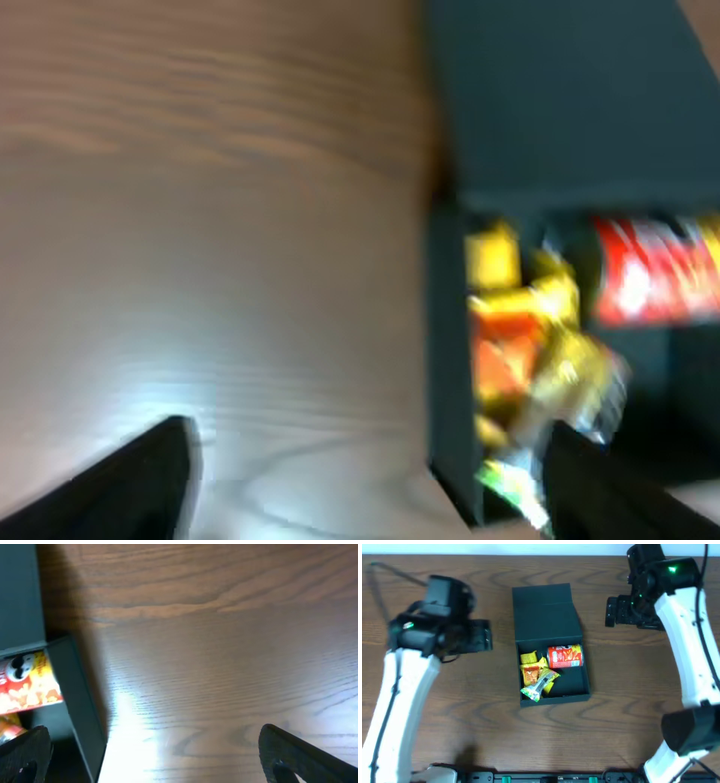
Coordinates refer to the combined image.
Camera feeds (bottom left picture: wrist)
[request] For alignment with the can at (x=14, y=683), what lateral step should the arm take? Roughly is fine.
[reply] left 15 cm
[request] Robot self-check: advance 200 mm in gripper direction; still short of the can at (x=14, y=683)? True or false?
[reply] false
